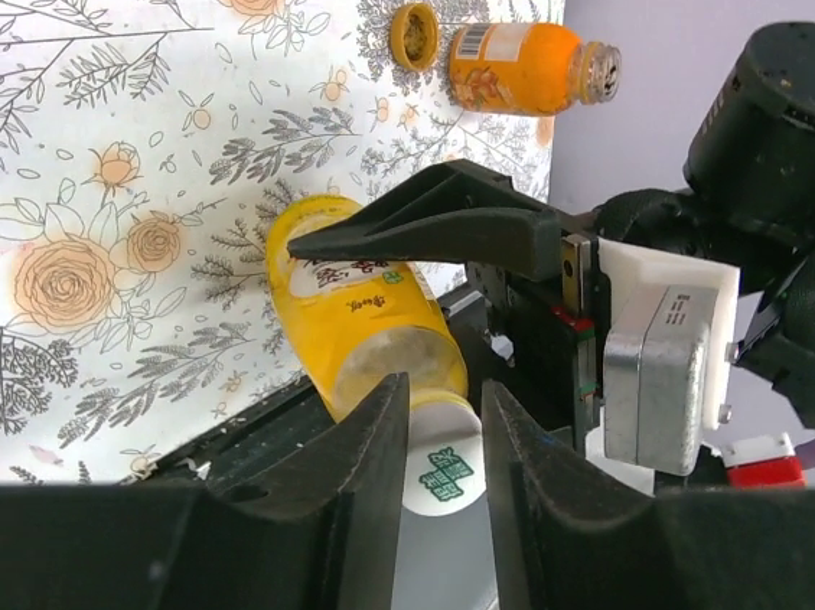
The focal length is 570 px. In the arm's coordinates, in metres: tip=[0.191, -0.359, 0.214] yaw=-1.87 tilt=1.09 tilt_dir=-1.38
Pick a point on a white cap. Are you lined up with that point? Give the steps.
White cap: at (443, 483)
Where the gripper would land if lowered straight down: (61, 266)
Gap right in the image ~ -0.009 m (measured in the arm's xy plane; from this camera angle, the point appears right of the landing spot)
Gap up in the image ~ -0.022 m
Image right, in the arm's axes = (cos(yaw), sin(yaw)) = (cos(-1.87), sin(-1.87)) = (-0.295, -0.956)
Image up, in the arm's axes = (-sin(yaw), cos(yaw)) = (0.956, -0.295)
Move = gap right * image right + gap up * image up = -0.009 * (-0.295, -0.956) + (-0.022) * (0.956, -0.295) = (-0.018, 0.015) m
Goal = tip + move = (0.191, -0.359) + (-0.018, 0.015) = (0.173, -0.344) m
Length of the move = sqrt((-0.018)**2 + 0.015**2) = 0.023 m
Lined up (within 0.02 m)? 0.023 >= 0.02, so no
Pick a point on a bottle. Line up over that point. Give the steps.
Bottle: at (361, 322)
Where the gripper would land if lowered straight down: (61, 266)
Gap right in the image ~ 0.024 m
Gap up in the image ~ -0.001 m
Image right, in the arm's axes = (cos(yaw), sin(yaw)) = (cos(-1.87), sin(-1.87)) = (-0.295, -0.956)
Image up, in the arm's axes = (-sin(yaw), cos(yaw)) = (0.956, -0.295)
Move = gap right * image right + gap up * image up = 0.024 * (-0.295, -0.956) + (-0.001) * (0.956, -0.295) = (-0.008, -0.023) m
Goal = tip + move = (0.191, -0.359) + (-0.008, -0.023) = (0.183, -0.382) m
Length of the move = sqrt((-0.008)**2 + (-0.023)**2) = 0.024 m
Lined up before the move (within 0.02 m)? 0.024 >= 0.02, so no
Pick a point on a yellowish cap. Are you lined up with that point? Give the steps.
Yellowish cap: at (414, 26)
Where the gripper would land if lowered straight down: (61, 266)
Gap right in the image ~ 0.244 m
Gap up in the image ~ 0.097 m
Image right, in the arm's axes = (cos(yaw), sin(yaw)) = (cos(-1.87), sin(-1.87)) = (-0.295, -0.956)
Image up, in the arm's axes = (-sin(yaw), cos(yaw)) = (0.956, -0.295)
Move = gap right * image right + gap up * image up = 0.244 * (-0.295, -0.956) + 0.097 * (0.956, -0.295) = (0.021, -0.262) m
Goal = tip + move = (0.191, -0.359) + (0.021, -0.262) = (0.212, -0.621) m
Length of the move = sqrt(0.021**2 + (-0.262)**2) = 0.263 m
Lined up (within 0.02 m)? 0.263 >= 0.02, so no
